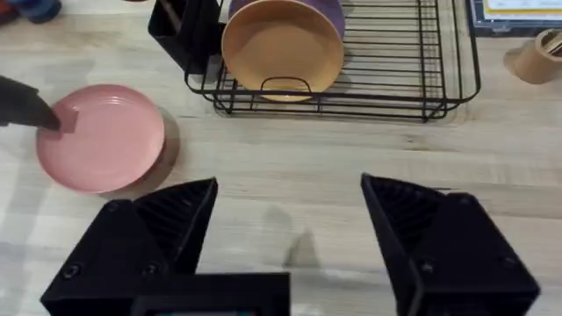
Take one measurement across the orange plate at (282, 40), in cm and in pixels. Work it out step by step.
Physical size ≈ 17.0 cm
Edge pixels: (222, 43), (342, 47)
Size in pixels = sqrt((342 - 222)^2 + (47 - 43)^2) = 120 px
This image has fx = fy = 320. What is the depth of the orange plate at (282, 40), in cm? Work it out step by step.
Distance = focal length * physical size / size in pixels = 320 * 17.0 / 120 = 45.3 cm
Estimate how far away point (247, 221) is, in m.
0.478
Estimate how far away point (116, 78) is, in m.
0.599
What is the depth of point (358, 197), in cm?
47.3
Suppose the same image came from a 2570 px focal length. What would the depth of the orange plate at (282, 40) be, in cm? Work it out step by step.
Distance = focal length * physical size / size in pixels = 2570 * 17.0 / 120 = 364.1 cm
